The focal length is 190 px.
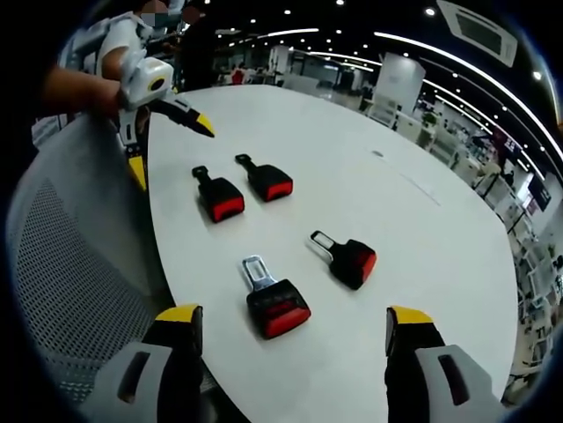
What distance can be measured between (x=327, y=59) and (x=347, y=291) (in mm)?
5971

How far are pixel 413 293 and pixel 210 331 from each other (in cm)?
26.3

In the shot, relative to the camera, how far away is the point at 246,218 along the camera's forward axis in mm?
261

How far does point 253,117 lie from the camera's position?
60.8cm

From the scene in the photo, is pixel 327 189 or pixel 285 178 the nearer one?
pixel 285 178

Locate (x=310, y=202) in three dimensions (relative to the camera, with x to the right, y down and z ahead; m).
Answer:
(0.040, -0.026, 0.306)

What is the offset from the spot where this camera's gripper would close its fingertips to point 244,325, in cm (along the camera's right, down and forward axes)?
(-4.7, 4.5, 3.6)

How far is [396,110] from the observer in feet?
7.618

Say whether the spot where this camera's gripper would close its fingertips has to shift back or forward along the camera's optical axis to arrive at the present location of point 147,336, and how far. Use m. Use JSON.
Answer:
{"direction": "back", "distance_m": 0.066}

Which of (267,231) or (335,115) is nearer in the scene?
(267,231)

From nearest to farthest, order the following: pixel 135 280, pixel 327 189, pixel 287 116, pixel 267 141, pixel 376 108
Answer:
1. pixel 135 280
2. pixel 327 189
3. pixel 267 141
4. pixel 287 116
5. pixel 376 108

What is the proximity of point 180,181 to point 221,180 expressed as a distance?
0.100m

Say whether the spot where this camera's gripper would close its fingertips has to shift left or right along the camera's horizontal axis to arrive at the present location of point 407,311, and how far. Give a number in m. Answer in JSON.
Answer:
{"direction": "right", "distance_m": 0.068}

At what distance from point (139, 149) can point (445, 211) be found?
681mm

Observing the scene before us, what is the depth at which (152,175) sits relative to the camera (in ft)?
0.994

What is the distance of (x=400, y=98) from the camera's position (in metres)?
3.380

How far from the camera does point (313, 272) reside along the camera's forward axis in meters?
0.216

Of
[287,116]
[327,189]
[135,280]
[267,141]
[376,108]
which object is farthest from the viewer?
[376,108]

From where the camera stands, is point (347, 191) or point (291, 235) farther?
point (347, 191)

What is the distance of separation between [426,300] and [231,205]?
31.4cm

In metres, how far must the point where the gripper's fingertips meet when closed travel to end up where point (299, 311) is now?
0.042

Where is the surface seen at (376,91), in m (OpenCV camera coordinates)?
(2.341, -3.329, 3.651)

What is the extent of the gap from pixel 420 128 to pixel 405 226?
9.273 ft

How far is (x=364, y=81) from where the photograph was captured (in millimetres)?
3696

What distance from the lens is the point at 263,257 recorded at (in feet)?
0.726

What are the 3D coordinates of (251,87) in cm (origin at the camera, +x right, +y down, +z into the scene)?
(-30.1, -110.3, 128.1)

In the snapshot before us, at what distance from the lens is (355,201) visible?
328mm
